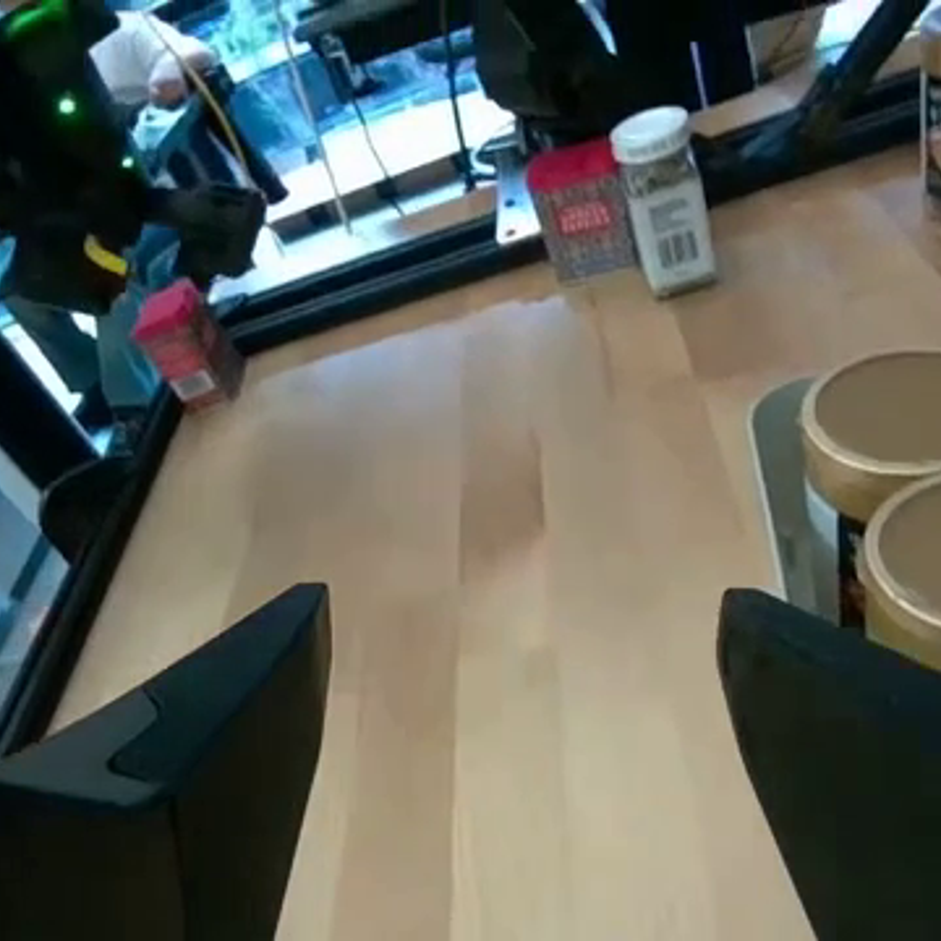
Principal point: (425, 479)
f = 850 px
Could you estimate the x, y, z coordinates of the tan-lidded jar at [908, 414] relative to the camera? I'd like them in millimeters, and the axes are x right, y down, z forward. 144, -19, 251
